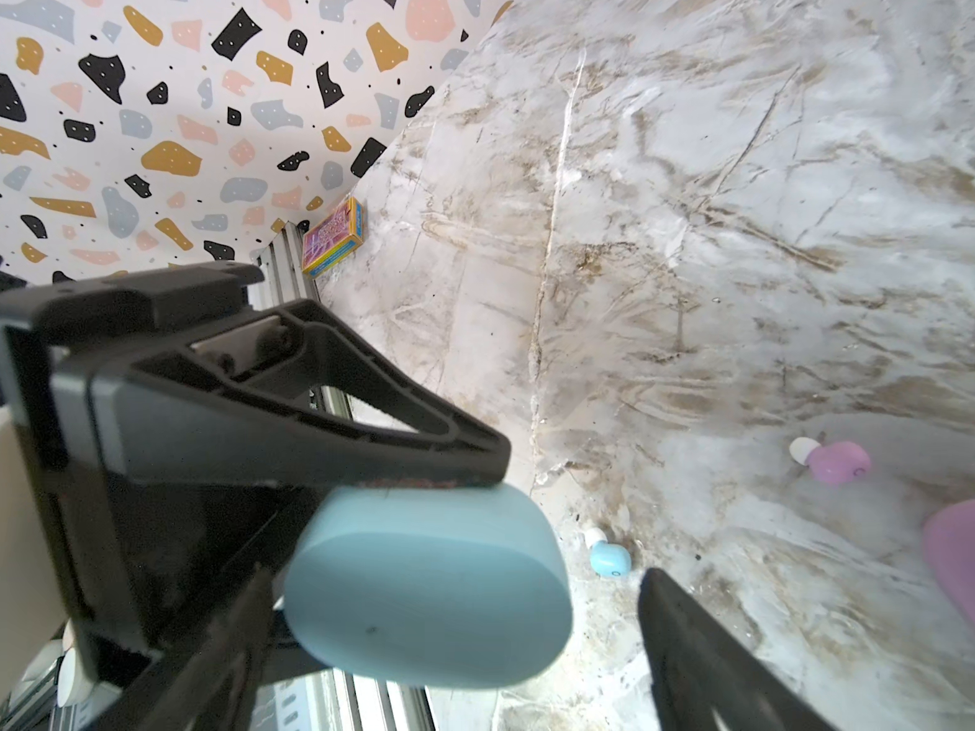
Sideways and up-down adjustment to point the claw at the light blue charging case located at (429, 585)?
0.004 m left and 0.014 m up.

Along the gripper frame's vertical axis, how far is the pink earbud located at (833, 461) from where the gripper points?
0.037 m down.

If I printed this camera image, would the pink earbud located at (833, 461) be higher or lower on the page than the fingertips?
Higher.

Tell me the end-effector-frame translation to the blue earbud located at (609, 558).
0.086 m right, 0.106 m down and 0.093 m forward.

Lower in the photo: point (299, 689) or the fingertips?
Point (299, 689).

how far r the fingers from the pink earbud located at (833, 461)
0.195 m.

